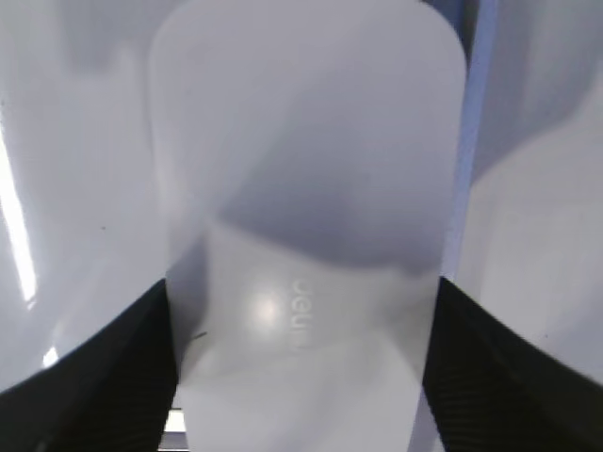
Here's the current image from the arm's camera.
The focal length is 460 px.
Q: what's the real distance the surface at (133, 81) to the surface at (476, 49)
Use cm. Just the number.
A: 9.2
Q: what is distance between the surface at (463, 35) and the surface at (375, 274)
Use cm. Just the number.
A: 6.7
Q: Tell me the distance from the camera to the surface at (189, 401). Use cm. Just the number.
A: 11.7
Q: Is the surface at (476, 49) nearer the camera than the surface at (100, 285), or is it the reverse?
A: surface at (476, 49)
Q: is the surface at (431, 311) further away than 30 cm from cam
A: no
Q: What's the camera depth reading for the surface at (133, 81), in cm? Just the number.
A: 12.6
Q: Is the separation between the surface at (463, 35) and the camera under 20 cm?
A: yes
